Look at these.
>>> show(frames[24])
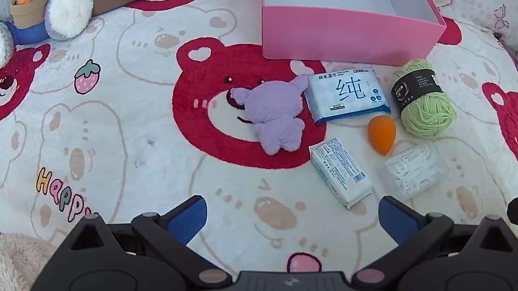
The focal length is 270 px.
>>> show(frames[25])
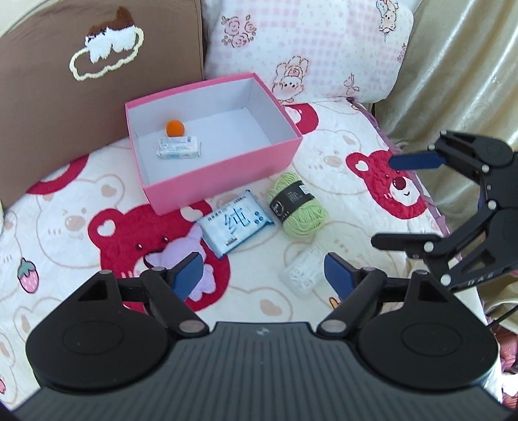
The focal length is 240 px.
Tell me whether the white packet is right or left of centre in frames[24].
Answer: right
